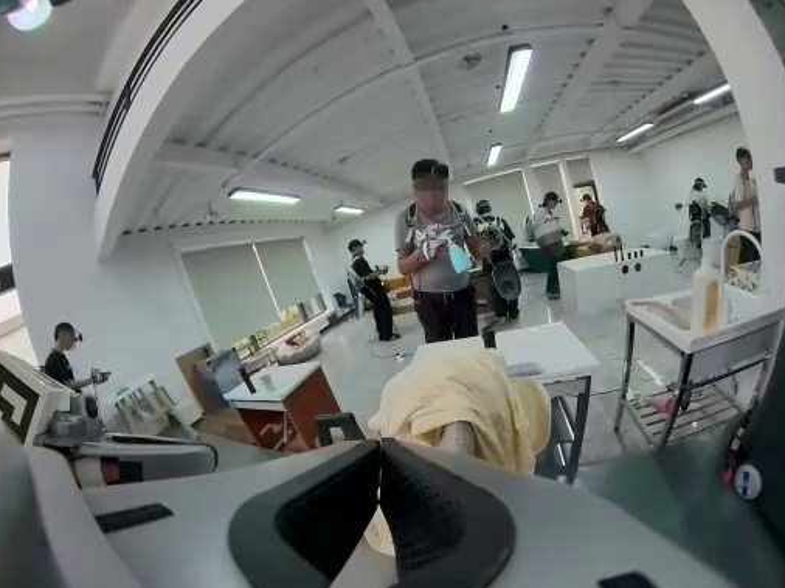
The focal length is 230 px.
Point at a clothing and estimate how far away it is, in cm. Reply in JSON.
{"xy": [447, 315], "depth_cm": 138.3}
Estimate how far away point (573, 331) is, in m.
2.14
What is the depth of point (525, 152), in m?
3.93
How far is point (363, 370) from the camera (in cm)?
297.6
